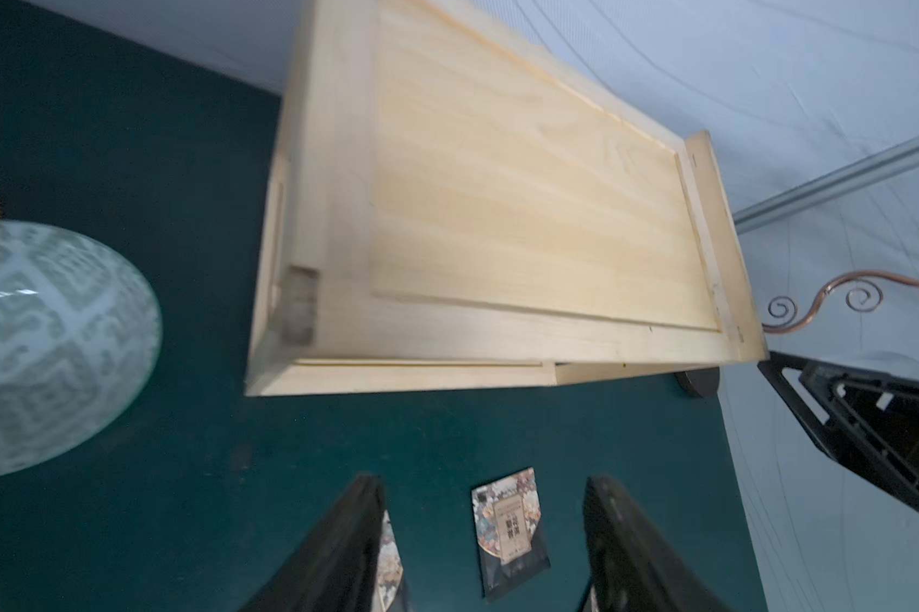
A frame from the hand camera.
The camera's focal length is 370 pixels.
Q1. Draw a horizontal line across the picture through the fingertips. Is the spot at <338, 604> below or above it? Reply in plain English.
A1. In the picture, the spot at <338, 604> is below the fingertips.

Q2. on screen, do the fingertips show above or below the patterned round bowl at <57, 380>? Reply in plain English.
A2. In the image, the fingertips are below the patterned round bowl at <57, 380>.

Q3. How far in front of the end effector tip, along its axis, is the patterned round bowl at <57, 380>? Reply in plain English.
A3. Along where the gripper points, the separation between its tips and the patterned round bowl at <57, 380> is 8.2 centimeters.

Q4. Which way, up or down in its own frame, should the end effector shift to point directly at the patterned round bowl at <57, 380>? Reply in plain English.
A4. In the end effector's frame, pointing straight at the patterned round bowl at <57, 380> requires the gripper to move down.

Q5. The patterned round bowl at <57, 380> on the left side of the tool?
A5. Yes

